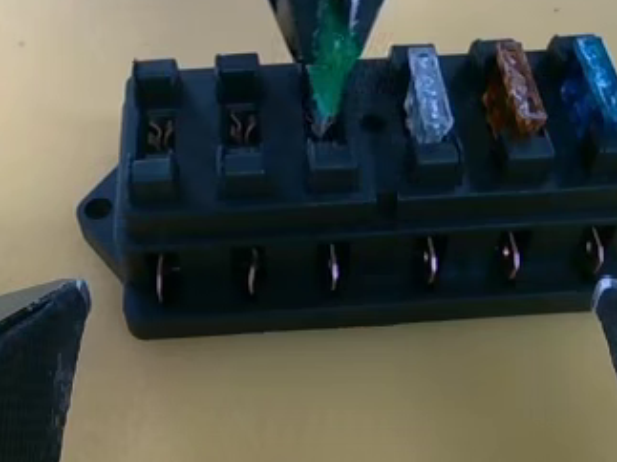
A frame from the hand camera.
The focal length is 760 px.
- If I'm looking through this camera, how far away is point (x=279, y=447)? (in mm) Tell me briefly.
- 133 millimetres from the camera.
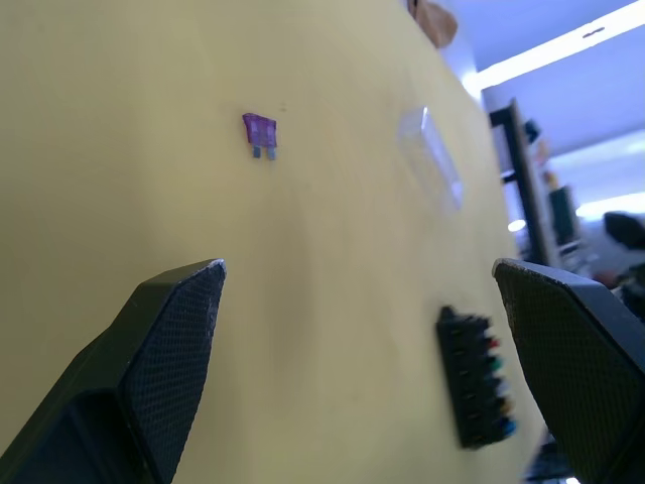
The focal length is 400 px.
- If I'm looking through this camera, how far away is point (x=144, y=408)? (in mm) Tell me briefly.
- 60 millimetres from the camera.
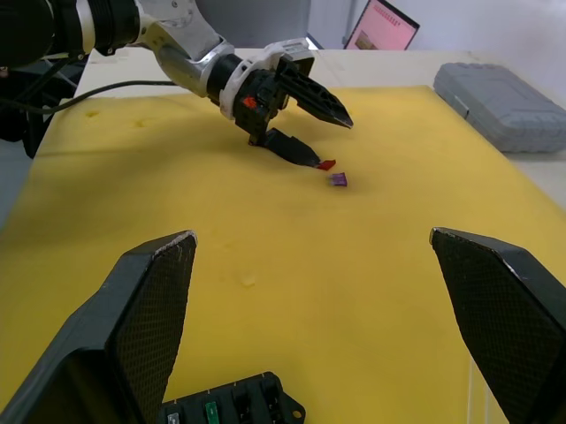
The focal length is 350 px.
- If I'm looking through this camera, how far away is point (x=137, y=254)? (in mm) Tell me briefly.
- 74 millimetres from the camera.
